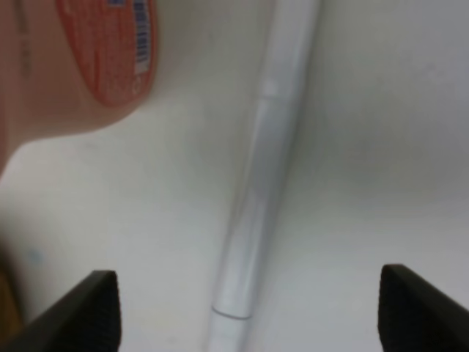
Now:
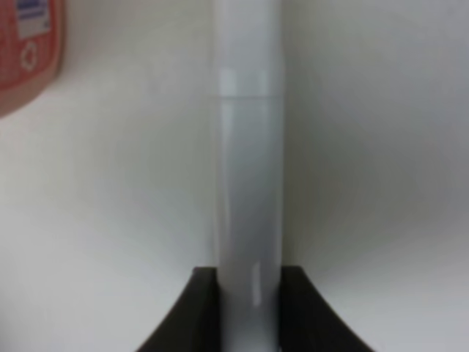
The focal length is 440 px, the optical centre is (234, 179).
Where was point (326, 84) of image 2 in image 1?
[326, 114]
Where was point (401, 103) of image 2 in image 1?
[381, 132]
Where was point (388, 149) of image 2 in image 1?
[370, 166]
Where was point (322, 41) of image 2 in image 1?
[325, 83]
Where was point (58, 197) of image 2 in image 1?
[119, 184]
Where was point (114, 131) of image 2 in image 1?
[168, 137]
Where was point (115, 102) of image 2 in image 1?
[171, 116]
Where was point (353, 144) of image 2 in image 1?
[344, 160]
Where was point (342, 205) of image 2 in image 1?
[334, 207]
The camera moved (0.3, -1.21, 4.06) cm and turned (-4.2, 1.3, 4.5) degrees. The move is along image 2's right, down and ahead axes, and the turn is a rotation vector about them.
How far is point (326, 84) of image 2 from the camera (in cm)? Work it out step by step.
Match in image 1: (326, 114)
Lens distortion: small
With the camera's turn undone = (326, 114) rotated by (4.2, -1.3, -4.5) degrees = (310, 74)
Parallax in x = 310 - 326 = -16 px
Pixels from centre = 310 - 234 = 76 px
Depth = (focal length * move right - pixels from centre * move ahead) / parallax = (440 * 0.3 - 76 * 4.06) / (-16) = (132 - 308.56) / (-16) = -176.56 / (-16) = 11.0 cm
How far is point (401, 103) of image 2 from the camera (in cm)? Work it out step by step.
Match in image 1: (381, 132)
Lens distortion: small
With the camera's turn undone = (381, 132) rotated by (4.2, -1.3, -4.5) degrees = (366, 88)
Parallax in x = 366 - 401 = -35 px
Pixels from centre = 366 - 234 = 132 px
Depth = (focal length * move right - pixels from centre * move ahead) / parallax = (440 * 0.3 - 132 * 4.06) / (-35) = (132 - 535.92) / (-35) = -403.92 / (-35) = 11.5 cm
